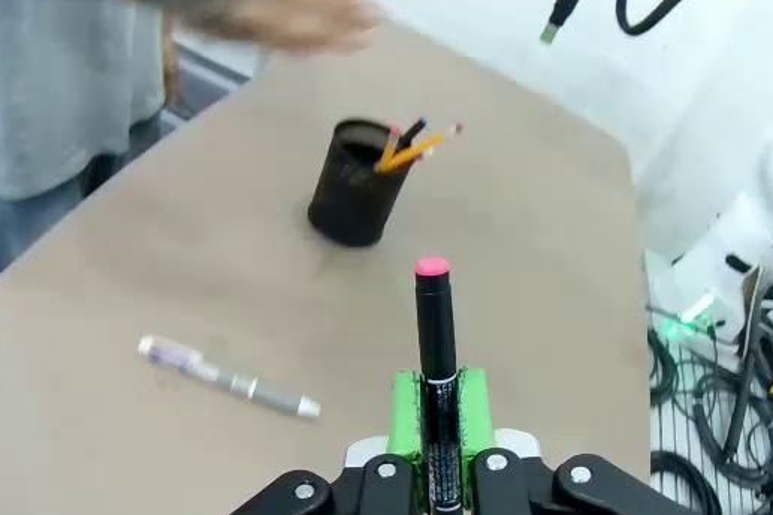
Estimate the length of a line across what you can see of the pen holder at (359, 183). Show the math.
Actual size ≈ 12.2 cm
Edge pixels: (340, 243), (379, 124)
Apparent size = sqrt((379 - 340)^2 + (243 - 124)^2) = 125 px
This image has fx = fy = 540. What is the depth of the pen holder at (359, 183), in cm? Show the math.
Distance = focal length * actual size / apparent size = 540 * 12.2 / 125 = 52.7 cm
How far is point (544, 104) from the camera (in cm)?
99.5
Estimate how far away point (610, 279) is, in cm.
66.5
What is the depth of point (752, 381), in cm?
86.7
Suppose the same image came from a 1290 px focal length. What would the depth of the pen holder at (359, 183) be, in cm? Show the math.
Distance = focal length * actual size / apparent size = 1290 * 12.2 / 125 = 125.9 cm
